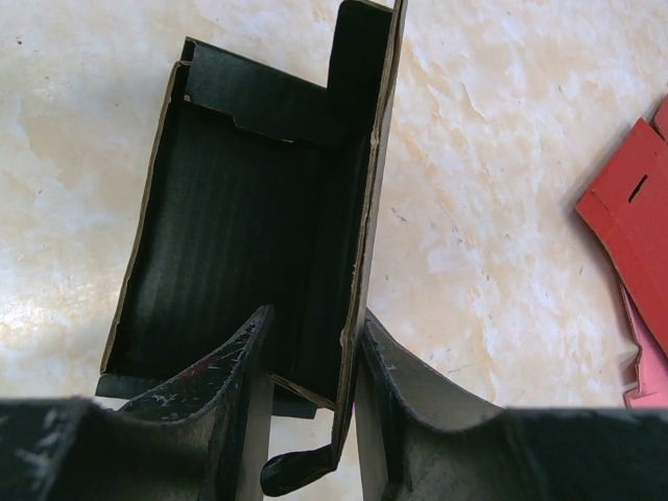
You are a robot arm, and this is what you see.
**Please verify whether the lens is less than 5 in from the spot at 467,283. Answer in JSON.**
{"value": false}

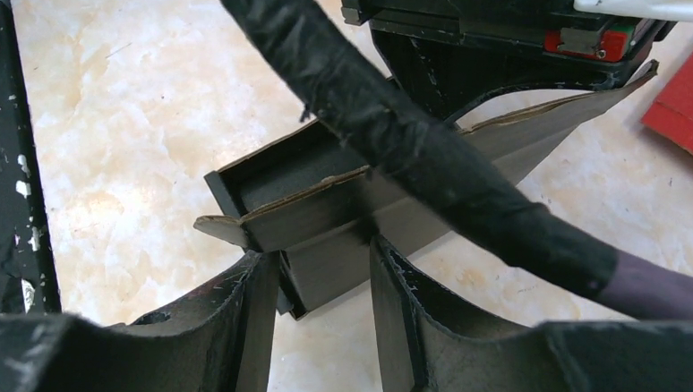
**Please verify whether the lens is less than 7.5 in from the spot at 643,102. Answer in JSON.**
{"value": false}

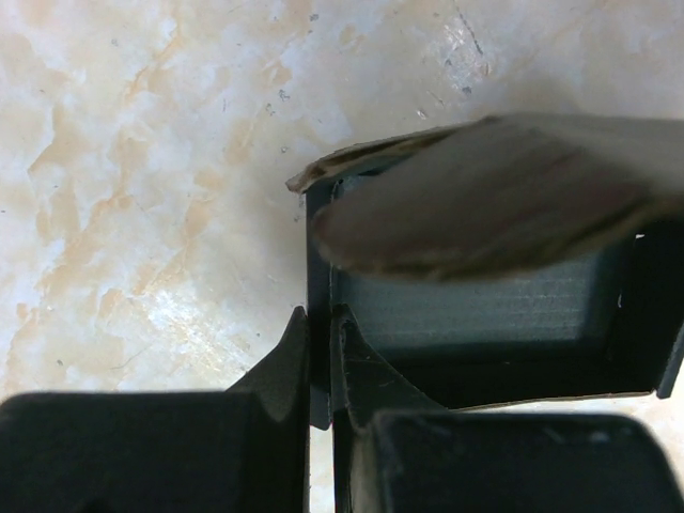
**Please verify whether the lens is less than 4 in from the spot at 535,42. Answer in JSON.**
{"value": false}

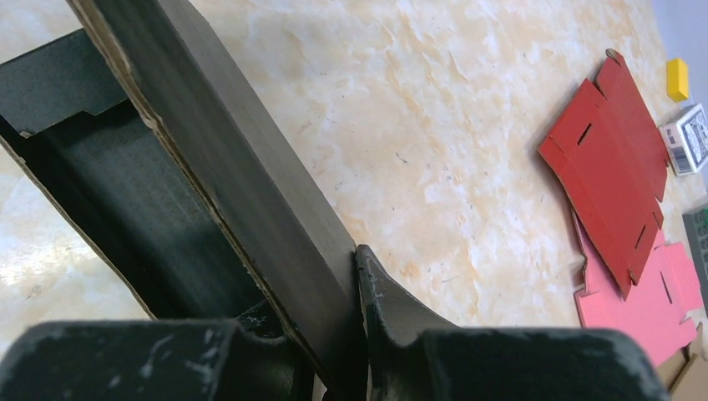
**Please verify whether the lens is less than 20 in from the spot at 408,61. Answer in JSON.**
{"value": true}

